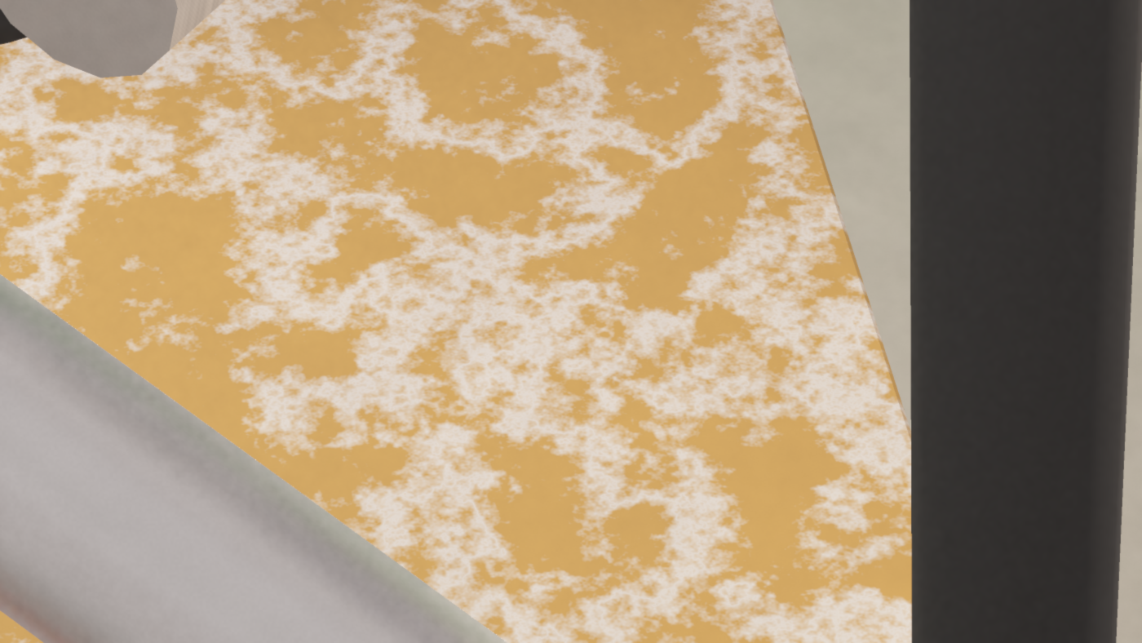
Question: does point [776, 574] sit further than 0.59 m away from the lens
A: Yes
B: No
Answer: A

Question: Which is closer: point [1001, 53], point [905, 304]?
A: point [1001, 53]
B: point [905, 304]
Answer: A

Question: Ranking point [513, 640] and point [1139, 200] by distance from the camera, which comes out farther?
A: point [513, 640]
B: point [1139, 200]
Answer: B

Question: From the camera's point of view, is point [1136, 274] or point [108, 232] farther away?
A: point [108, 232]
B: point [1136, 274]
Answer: B

